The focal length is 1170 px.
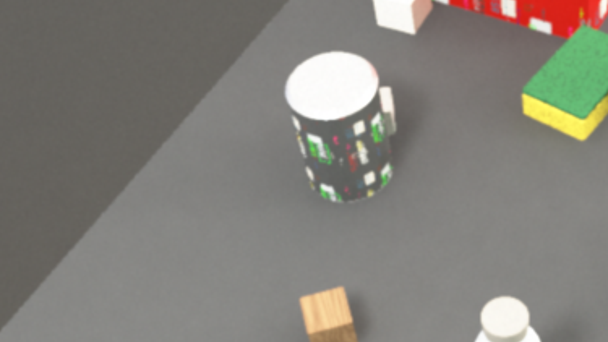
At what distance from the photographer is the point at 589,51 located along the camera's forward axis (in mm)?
1017

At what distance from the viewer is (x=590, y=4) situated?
40.80 inches

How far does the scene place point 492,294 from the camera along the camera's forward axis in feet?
2.967

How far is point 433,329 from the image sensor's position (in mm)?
893

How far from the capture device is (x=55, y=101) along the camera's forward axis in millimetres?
2210

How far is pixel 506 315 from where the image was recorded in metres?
0.738

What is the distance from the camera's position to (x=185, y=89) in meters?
2.171

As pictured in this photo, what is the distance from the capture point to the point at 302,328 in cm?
91.6
